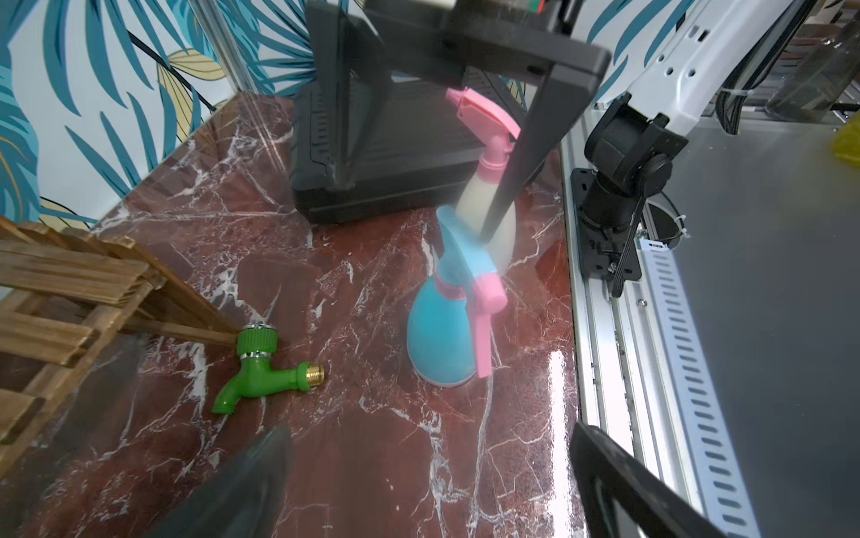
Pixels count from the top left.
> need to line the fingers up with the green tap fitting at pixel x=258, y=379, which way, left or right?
Left.
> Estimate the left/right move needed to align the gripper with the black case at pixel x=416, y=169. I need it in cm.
Left 1.7 cm.
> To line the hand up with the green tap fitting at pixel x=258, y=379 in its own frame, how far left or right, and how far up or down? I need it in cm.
Left 17.5 cm, down 14.6 cm.
